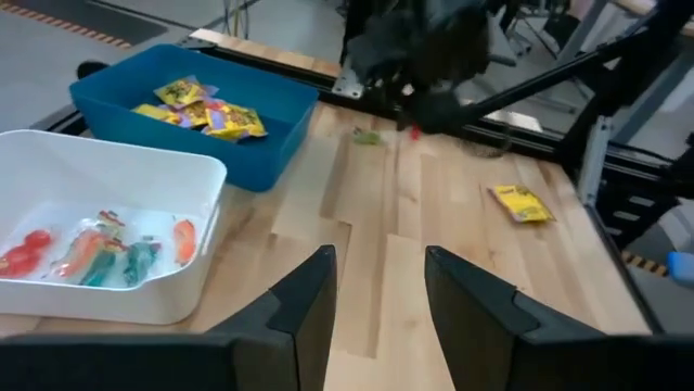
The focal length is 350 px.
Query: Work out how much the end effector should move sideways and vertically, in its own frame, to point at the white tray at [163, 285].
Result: 143 mm to the left / 86 mm down
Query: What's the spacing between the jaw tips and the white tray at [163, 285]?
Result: 202 mm
